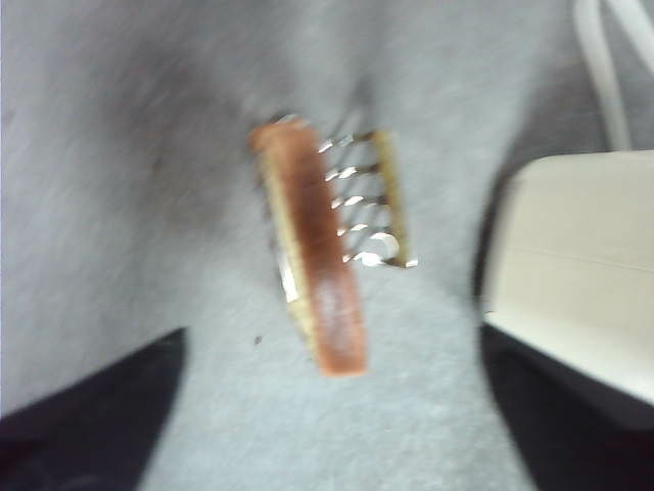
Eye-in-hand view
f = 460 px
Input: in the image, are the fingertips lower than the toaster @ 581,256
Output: Yes.
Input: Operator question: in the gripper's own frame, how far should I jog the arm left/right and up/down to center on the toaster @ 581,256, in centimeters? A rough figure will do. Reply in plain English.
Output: The alignment correction needed for the toaster @ 581,256 in gripper coordinates is 15 centimeters right and 3 centimeters down.
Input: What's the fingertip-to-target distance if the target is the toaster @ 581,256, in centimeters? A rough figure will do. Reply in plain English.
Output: Right now, the toaster @ 581,256 is 21 centimeters from the gripper tips.
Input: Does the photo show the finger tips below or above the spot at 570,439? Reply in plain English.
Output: In the photo, the finger tips are above the spot at 570,439.
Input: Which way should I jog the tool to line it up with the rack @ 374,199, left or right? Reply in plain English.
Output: The side of the gripper that the rack @ 374,199 is on is the right.
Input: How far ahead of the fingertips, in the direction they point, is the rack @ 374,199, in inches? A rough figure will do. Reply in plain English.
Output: The rack @ 374,199 lies ahead of the gripper tips, along the gripper axis, by 8 inches.
